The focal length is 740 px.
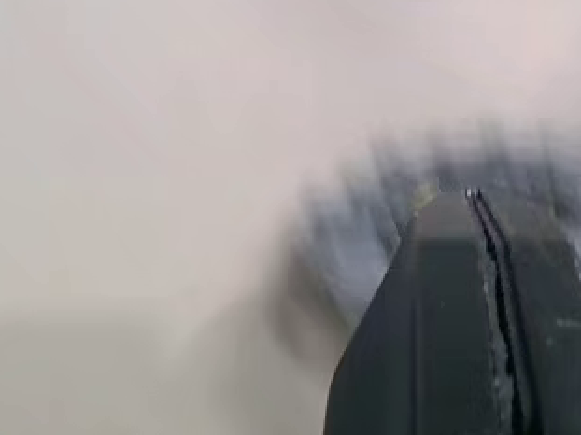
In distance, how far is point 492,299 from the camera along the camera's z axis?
2.67 inches

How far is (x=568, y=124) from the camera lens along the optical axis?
0.210 metres

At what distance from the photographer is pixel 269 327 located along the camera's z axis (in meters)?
0.173

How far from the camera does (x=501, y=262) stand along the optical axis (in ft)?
0.236

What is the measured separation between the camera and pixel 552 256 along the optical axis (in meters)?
0.072

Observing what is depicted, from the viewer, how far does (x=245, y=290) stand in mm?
181
